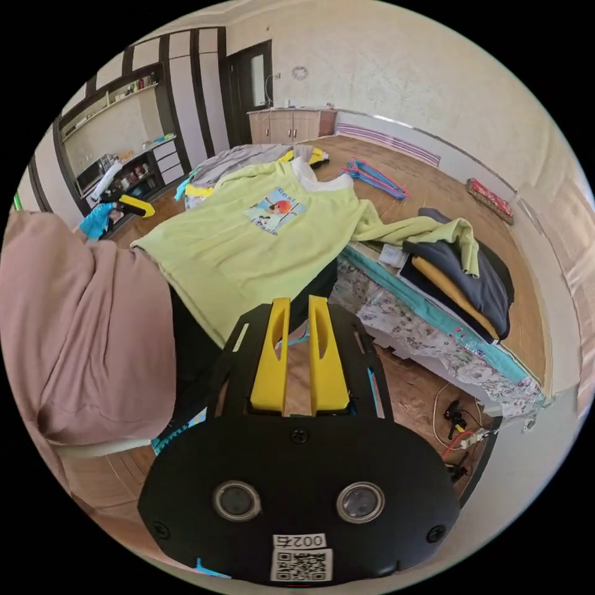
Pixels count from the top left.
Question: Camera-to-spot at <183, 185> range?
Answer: I'd estimate 0.777 metres.

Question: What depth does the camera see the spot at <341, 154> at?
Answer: 1.075 metres.

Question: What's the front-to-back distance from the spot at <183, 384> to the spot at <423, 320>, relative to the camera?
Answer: The gap is 0.254 metres.

